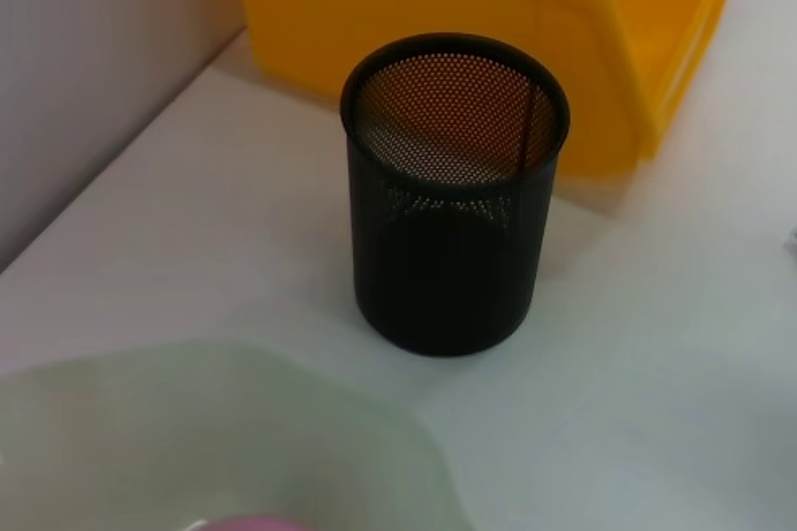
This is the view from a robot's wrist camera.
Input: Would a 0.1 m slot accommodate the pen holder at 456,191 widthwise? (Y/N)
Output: Y
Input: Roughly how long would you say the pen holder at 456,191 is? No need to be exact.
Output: In the real world, the longest dimension of the pen holder at 456,191 is about 0.13 m.
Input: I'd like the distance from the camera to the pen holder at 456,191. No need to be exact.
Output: The camera's distance to the pen holder at 456,191 comes out to 0.33 m.
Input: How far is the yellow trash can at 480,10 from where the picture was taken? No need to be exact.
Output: From the lens, the yellow trash can at 480,10 is about 0.41 m away.
